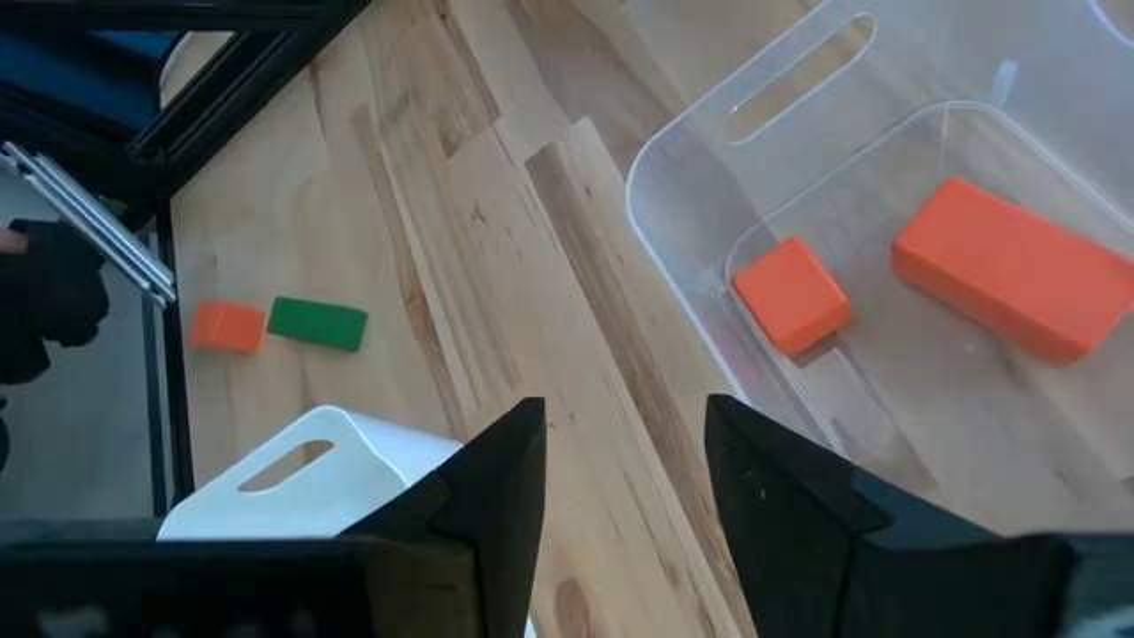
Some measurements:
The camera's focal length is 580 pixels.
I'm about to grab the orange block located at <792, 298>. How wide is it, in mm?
Probably around 29 millimetres.
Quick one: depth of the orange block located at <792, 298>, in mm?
That's 203 millimetres.
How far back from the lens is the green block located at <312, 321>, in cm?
Maybe 36.3 centimetres.
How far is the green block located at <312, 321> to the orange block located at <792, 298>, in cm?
Around 29.2 centimetres.
